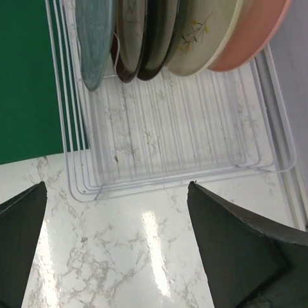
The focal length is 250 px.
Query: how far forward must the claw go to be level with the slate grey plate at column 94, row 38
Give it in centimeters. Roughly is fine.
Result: That'd be 27 centimeters.
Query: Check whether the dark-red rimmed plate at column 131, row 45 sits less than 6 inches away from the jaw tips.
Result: No
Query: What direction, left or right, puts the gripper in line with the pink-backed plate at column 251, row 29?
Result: Right, that's it.
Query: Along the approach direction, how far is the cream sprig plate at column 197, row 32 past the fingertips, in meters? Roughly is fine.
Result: 0.29 meters or so.
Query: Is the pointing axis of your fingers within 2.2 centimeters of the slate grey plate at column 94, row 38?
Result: No
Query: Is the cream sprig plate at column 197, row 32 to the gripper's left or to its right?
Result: For the cream sprig plate at column 197, row 32, it's right.
